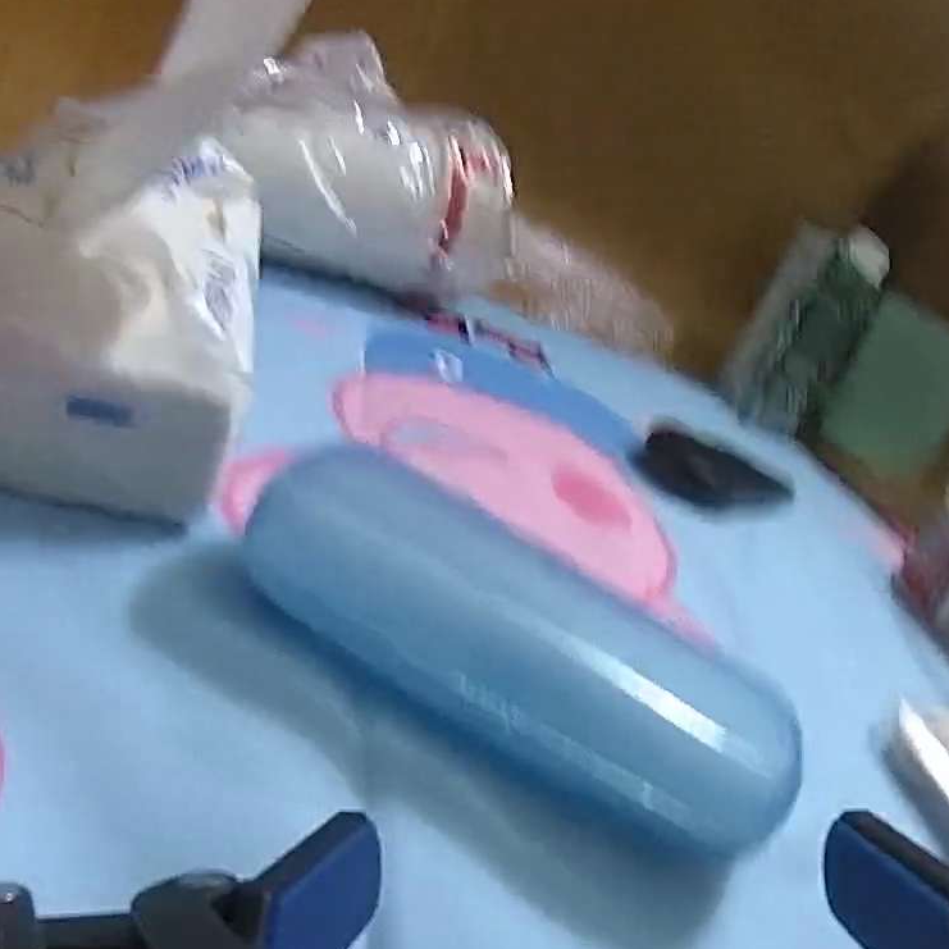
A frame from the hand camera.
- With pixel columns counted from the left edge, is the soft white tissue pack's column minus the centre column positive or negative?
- Negative.
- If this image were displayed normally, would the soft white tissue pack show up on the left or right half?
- Left.
